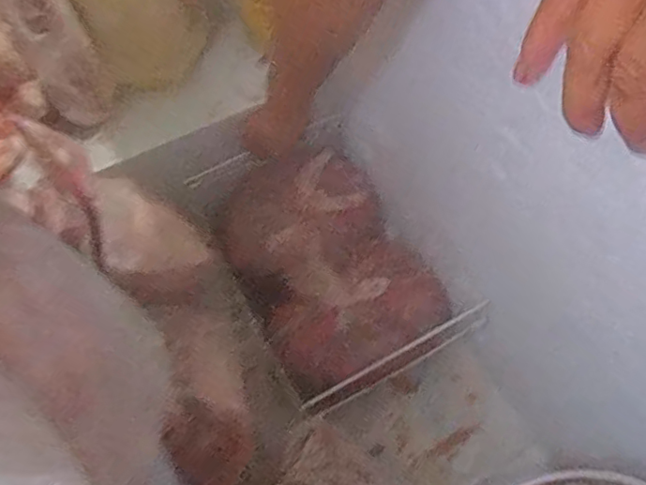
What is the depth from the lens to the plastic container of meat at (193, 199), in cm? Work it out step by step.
Edge pixels: (202, 126), (399, 373)
Actual span across the view ≈ 37.7 cm
Span in the image = √((399 − 202)² + (373 − 126)²) = 316 px
Focal length ≈ 550 px
Distance = focal length × actual span ÷ span in the image = 550 × 37.7 ÷ 316 = 65.6 cm
